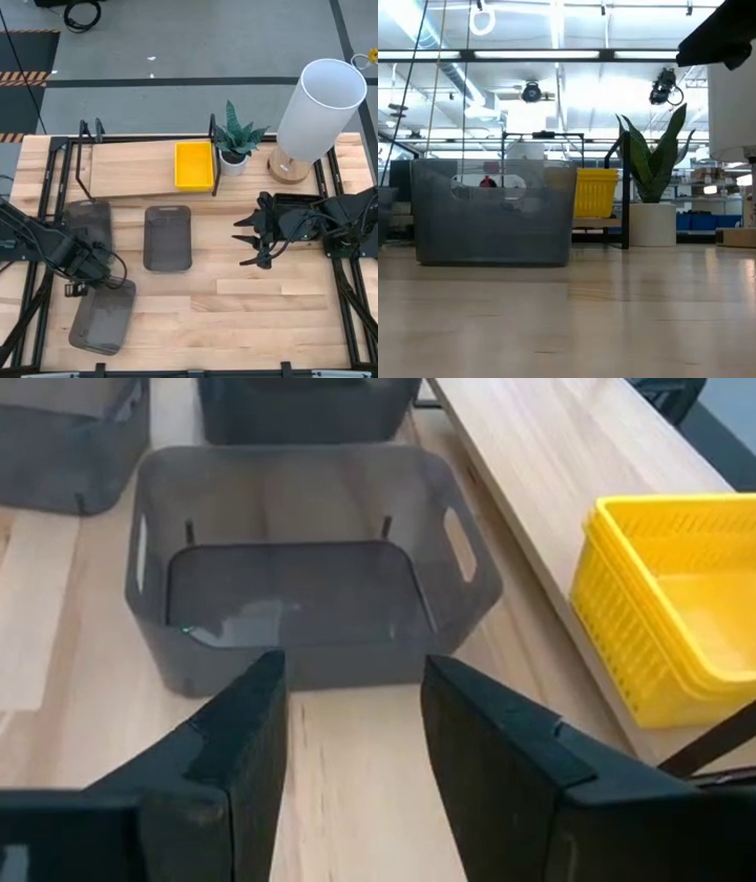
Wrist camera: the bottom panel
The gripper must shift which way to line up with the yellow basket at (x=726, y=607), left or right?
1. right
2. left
1
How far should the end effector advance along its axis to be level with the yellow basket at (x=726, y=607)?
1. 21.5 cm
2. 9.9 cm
1
